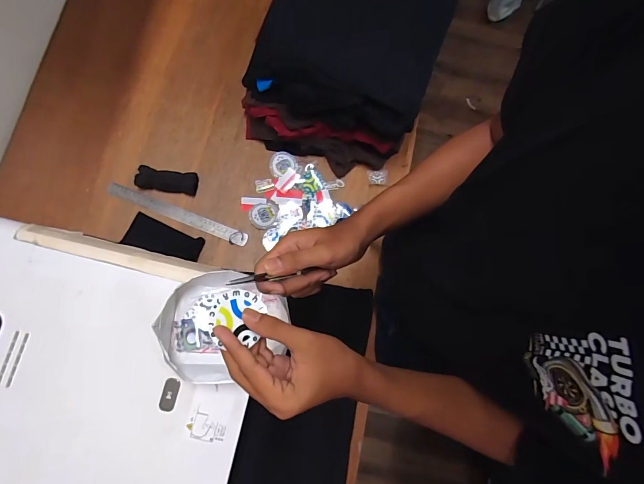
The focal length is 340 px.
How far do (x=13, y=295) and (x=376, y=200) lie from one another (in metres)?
0.59

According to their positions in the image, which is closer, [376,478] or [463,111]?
[376,478]

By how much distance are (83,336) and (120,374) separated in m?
0.09

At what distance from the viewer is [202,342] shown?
54.4cm

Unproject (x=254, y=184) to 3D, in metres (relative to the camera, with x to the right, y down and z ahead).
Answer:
(-0.153, -0.129, 0.773)

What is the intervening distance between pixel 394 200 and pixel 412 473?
1535mm

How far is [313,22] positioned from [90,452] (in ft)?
3.00

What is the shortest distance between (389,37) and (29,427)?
1014mm

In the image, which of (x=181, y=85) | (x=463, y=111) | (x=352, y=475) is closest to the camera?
(x=352, y=475)

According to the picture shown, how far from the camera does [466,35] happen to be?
1.89 metres

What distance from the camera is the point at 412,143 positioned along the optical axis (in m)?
0.80

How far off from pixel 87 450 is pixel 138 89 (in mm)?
707

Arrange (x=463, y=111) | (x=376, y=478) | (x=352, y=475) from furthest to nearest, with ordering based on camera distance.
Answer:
1. (x=463, y=111)
2. (x=376, y=478)
3. (x=352, y=475)

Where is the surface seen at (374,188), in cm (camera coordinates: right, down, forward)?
(12.0, -12.2, 78.6)

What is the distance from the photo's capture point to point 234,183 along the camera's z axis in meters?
0.77

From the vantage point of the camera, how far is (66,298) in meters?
0.55

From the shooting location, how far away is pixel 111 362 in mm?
547

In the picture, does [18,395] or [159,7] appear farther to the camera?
[159,7]

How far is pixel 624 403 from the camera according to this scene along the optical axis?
0.22 metres

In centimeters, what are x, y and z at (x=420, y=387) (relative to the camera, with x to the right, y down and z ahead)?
(10.5, 15.4, 36.3)

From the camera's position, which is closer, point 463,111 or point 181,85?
point 181,85

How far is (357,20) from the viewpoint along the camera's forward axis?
78.8cm

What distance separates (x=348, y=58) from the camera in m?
0.80
